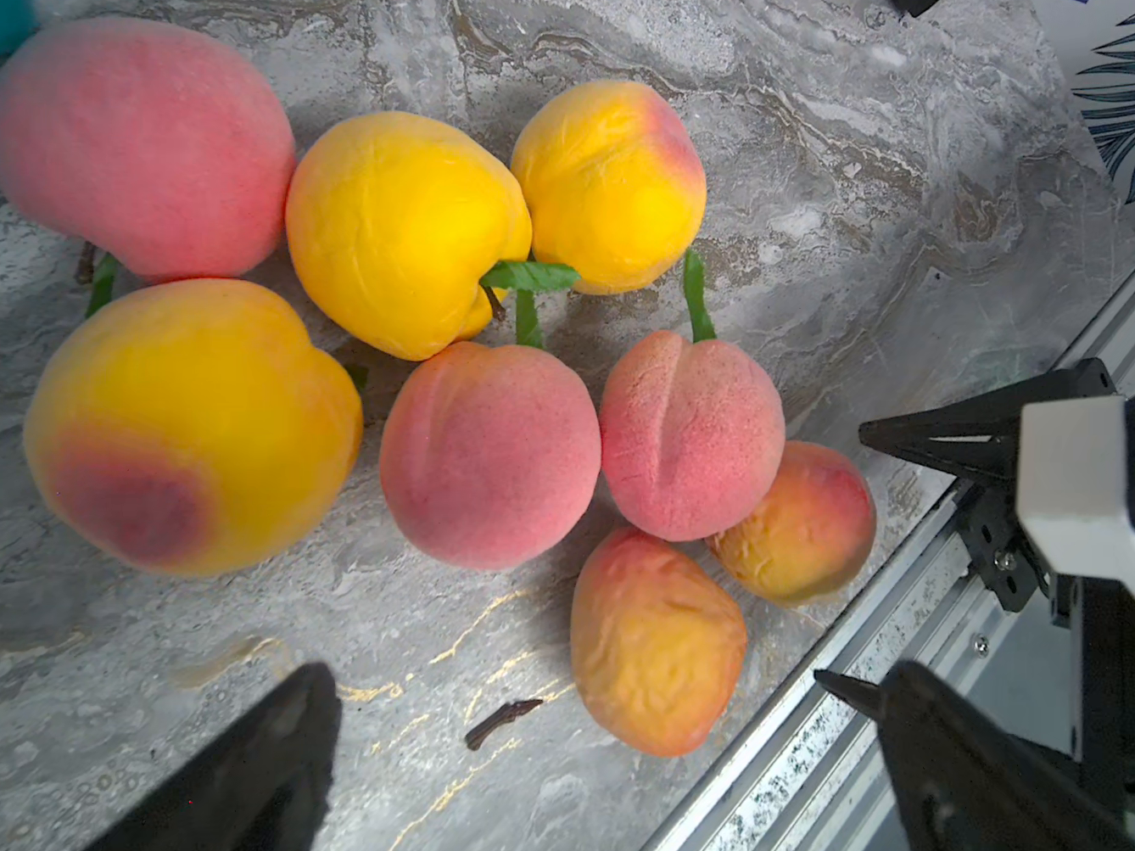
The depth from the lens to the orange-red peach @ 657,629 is 20 cm.
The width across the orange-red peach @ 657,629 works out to 7 cm.
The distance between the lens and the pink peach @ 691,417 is 20 cm.
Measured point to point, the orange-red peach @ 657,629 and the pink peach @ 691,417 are 7 cm apart.
